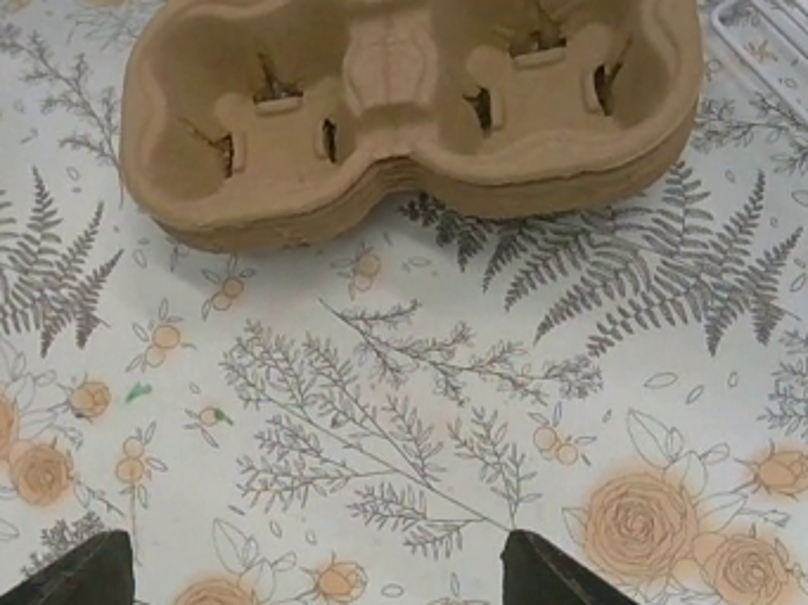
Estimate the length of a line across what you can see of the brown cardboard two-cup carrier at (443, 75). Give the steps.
True size: about 21.3 cm
Endpoints: (124, 124), (700, 37)
Apparent size = sqrt((700 - 124)^2 + (124 - 37)^2) = 583 px
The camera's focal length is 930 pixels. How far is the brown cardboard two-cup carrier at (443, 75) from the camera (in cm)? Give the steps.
Depth = focal length * true size / apparent size = 930 * 21.3 / 583 = 34.0 cm
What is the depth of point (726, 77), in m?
0.381
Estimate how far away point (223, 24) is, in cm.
37.1
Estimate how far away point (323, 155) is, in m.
0.386
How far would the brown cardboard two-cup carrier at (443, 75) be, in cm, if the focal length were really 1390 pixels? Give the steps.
Depth = focal length * true size / apparent size = 1390 * 21.3 / 583 = 50.8 cm
